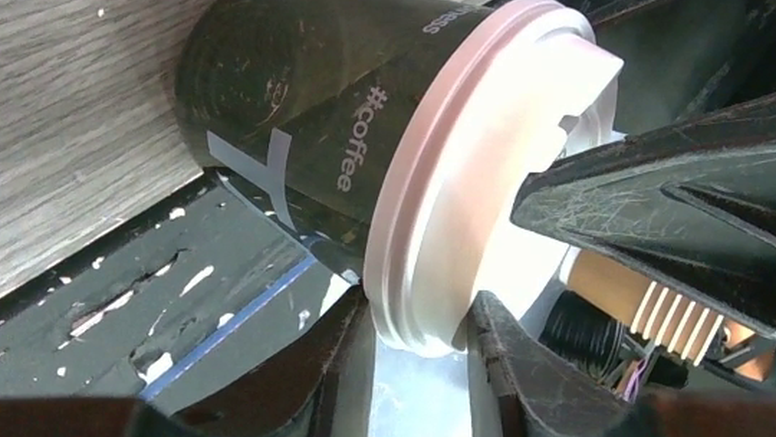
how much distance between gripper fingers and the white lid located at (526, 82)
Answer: The fingertips are 2.3 in from the white lid located at (526, 82).
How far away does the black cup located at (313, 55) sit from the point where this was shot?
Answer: 5.4 in, roughly.
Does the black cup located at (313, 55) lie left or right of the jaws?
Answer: Left, as far as I can tell.
